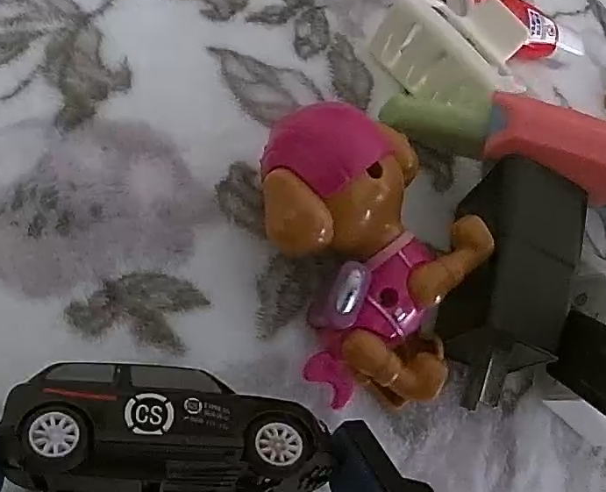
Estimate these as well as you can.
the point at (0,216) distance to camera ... 0.131 meters
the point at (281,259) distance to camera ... 0.152 meters
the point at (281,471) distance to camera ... 0.097 meters
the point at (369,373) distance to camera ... 0.131 meters
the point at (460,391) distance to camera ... 0.157 meters
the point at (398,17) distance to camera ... 0.178 meters
